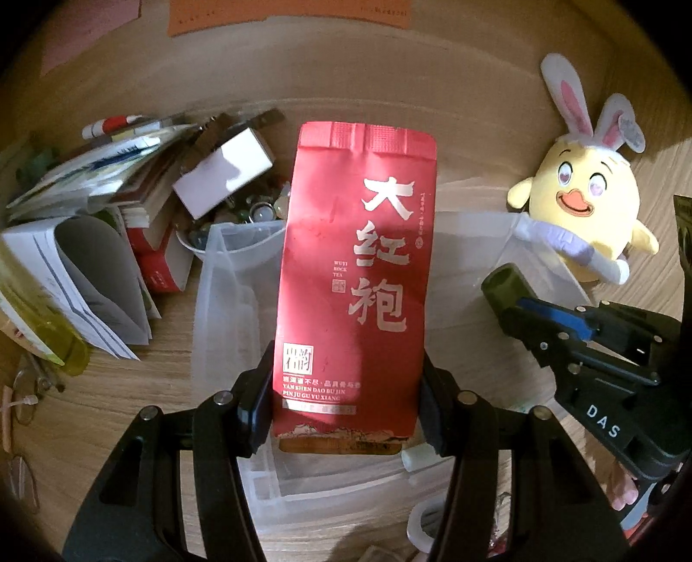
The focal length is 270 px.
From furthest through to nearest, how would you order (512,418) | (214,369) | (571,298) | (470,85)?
1. (470,85)
2. (571,298)
3. (214,369)
4. (512,418)

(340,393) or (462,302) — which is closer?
(340,393)

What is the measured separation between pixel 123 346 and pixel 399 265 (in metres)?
0.195

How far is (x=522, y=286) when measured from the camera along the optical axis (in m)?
0.187

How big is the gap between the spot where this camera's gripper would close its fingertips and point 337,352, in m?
0.044

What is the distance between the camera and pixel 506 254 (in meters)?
0.227

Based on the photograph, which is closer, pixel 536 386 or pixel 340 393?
pixel 340 393

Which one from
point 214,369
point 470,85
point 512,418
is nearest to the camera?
point 512,418

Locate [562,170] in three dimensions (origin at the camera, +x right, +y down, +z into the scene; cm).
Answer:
(24.3, -12.2, 20.5)

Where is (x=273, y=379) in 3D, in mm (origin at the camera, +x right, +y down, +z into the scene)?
(-26, 36, 89)

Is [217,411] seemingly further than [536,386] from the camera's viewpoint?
No

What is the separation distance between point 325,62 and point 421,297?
0.209 m

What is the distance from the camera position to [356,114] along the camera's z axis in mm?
212

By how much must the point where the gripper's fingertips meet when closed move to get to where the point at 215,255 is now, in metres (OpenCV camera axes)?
(-0.072, -0.048, 0.004)

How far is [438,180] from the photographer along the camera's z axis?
281mm

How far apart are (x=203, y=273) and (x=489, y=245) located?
0.230 meters

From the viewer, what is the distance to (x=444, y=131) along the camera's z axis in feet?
0.768

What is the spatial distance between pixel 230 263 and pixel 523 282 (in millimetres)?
230

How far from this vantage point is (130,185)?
11.3 cm

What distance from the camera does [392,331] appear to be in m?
0.091

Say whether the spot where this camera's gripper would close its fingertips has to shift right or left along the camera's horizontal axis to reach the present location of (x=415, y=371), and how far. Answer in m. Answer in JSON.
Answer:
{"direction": "right", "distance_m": 0.025}

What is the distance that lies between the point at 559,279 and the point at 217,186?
0.274 metres

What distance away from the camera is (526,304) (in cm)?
14.4

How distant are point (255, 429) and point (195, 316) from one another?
6.3 cm

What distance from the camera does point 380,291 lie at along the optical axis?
0.304 ft

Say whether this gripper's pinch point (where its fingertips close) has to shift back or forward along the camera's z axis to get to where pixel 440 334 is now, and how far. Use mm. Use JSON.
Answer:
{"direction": "forward", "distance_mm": 70}

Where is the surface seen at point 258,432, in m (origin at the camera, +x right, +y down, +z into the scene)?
(-0.027, 0.048, 0.071)
